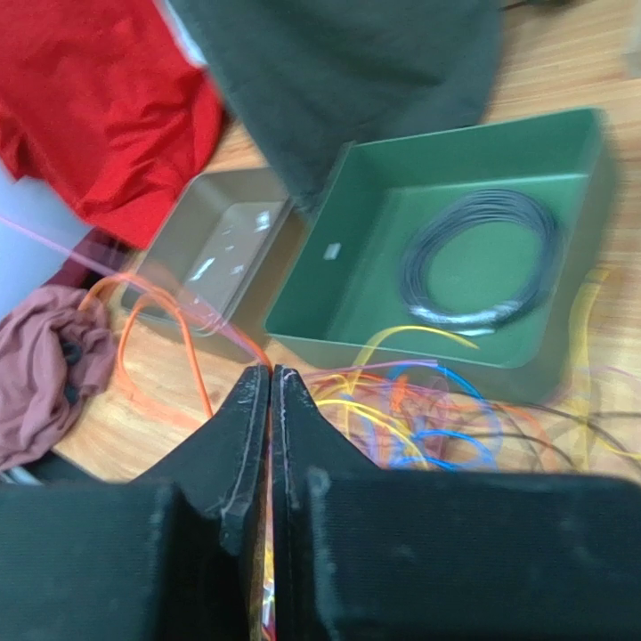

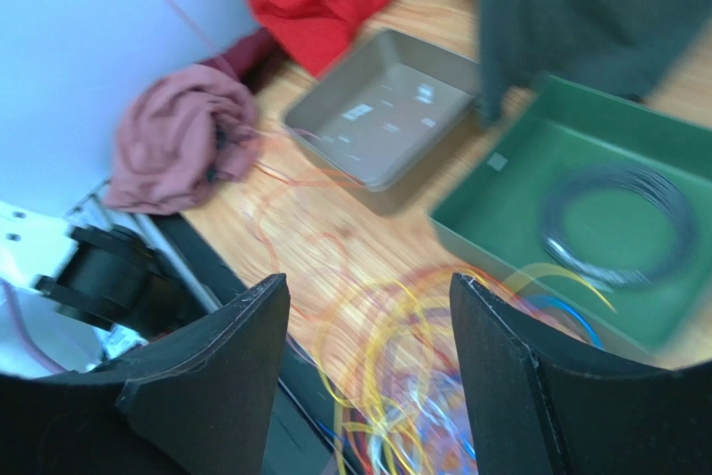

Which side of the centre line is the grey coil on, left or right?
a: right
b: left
a
